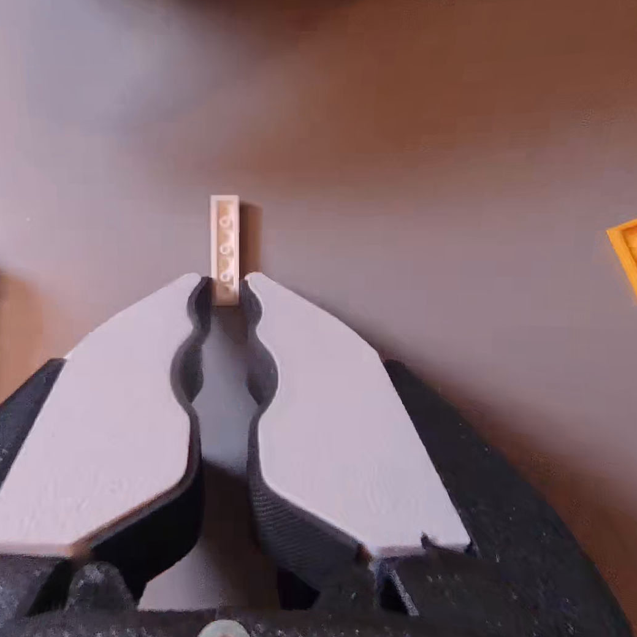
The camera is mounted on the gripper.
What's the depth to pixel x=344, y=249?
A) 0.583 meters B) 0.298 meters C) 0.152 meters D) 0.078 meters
C)
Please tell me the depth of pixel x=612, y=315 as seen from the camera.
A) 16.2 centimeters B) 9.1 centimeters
A)
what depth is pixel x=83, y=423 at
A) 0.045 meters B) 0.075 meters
B)
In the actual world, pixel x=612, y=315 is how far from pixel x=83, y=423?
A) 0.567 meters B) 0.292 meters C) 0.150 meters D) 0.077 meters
C)
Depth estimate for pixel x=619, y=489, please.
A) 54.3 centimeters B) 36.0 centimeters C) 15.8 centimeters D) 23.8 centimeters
C)
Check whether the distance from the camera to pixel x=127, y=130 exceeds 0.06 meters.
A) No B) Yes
B)
